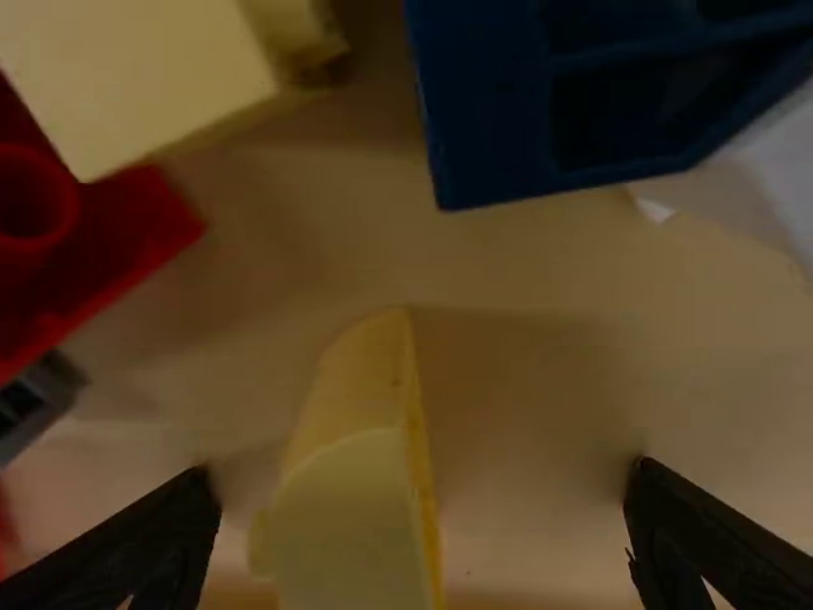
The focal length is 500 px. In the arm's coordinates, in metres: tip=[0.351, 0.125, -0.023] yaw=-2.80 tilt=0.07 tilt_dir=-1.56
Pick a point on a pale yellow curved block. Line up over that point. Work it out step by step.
Pale yellow curved block: at (357, 510)
Spot straight below the gripper: (419, 489)
Gap right in the picture ≈ -0.008 m
Gap up in the picture ≈ 0.026 m (as if seen from straight overhead; perspective puts the point's pixel below the landing spot)
Picture right, in the arm's axes = (cos(yaw), sin(yaw)) = (cos(-2.80), sin(-2.80)) = (-0.942, -0.335)
Picture up, in the arm's axes = (-sin(yaw), cos(yaw)) = (0.335, -0.942)
Move = gap right × picture right + gap up × picture up = -0.008 × (-0.942, -0.335) + 0.026 × (0.335, -0.942) = (0.016, -0.022) m
Target = tip + move = (0.351, 0.125) + (0.016, -0.022) = (0.367, 0.103) m
Length of the move = √(0.016² + (-0.022)²) = 0.027 m
Already lined up (within 0.02 m)? 0.027 ≥ 0.02, so no
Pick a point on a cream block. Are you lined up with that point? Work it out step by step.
Cream block: at (141, 76)
Spot straight below the gripper: (419, 489)
Gap right in the picture ≈ -0.023 m
Gap up in the picture ≈ 0.070 m
Picture right, in the arm's axes = (cos(yaw), sin(yaw)) = (cos(-2.80), sin(-2.80)) = (-0.942, -0.335)
Picture up, in the arm's axes = (-sin(yaw), cos(yaw)) = (0.335, -0.942)
Move = gap right × picture right + gap up × picture up = -0.023 × (-0.942, -0.335) + 0.070 × (0.335, -0.942) = (0.045, -0.058) m
Target = tip + move = (0.351, 0.125) + (0.045, -0.058) = (0.396, 0.067) m
Length of the move = √(0.045² + (-0.058)²) = 0.073 m
Lined up (within 0.02 m)? 0.073 ≥ 0.02, so no
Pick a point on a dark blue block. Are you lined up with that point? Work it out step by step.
Dark blue block: at (508, 115)
Spot straight below the gripper: (419, 489)
Gap right in the picture ≈ 0.005 m
Gap up in the picture ≈ 0.067 m
Picture right, in the arm's axes = (cos(yaw), sin(yaw)) = (cos(-2.80), sin(-2.80)) = (-0.942, -0.335)
Picture up, in the arm's axes = (-sin(yaw), cos(yaw)) = (0.335, -0.942)
Move = gap right × picture right + gap up × picture up = 0.005 × (-0.942, -0.335) + 0.067 × (0.335, -0.942) = (0.018, -0.065) m
Target = tip + move = (0.351, 0.125) + (0.018, -0.065) = (0.369, 0.060) m
Length of the move = √(0.018² + (-0.065)²) = 0.067 m
Lined up (within 0.02 m)? 0.067 ≥ 0.02, so no
